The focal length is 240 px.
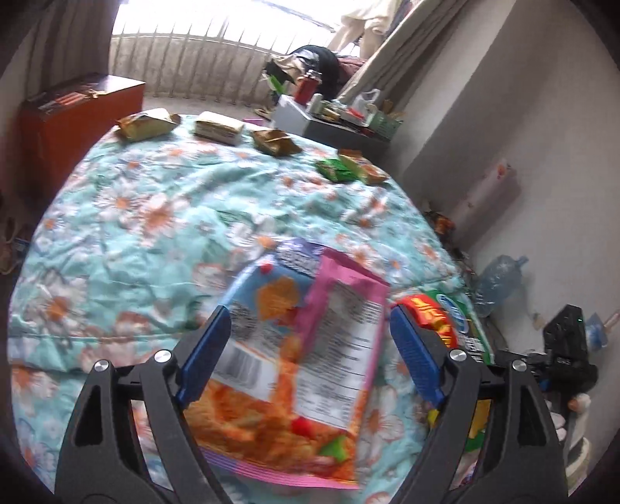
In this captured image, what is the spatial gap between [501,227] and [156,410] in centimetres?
185.6

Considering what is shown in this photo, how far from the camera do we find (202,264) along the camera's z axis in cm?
17.6

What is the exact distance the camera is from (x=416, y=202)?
5.222ft

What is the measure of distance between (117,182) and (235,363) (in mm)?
222

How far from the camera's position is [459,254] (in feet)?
4.542

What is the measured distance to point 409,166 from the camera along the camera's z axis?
127.4 cm

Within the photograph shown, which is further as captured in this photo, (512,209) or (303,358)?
(512,209)

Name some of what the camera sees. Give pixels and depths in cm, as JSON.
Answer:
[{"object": "pink-edged orange foil snack bag", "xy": [294, 371], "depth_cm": 14.9}, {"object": "small green-and-orange wrapper", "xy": [344, 168], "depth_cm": 40.2}, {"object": "white-and-brown flat packet", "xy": [219, 126], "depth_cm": 30.5}]

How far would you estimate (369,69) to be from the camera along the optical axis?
41.66 inches

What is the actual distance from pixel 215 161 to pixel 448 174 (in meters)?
1.698

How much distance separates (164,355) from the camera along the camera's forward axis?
0.212 feet

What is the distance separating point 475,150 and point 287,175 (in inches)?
67.94

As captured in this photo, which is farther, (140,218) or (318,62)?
(318,62)

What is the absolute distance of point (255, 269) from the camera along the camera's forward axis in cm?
18.0

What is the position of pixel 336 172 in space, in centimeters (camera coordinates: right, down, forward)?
(4.0, -12.0, 37.4)

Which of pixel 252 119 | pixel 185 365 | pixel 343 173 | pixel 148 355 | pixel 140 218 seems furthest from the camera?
pixel 252 119

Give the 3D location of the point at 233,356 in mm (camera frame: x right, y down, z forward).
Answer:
(-50, 70, 134)

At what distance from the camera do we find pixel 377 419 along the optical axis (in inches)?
6.19
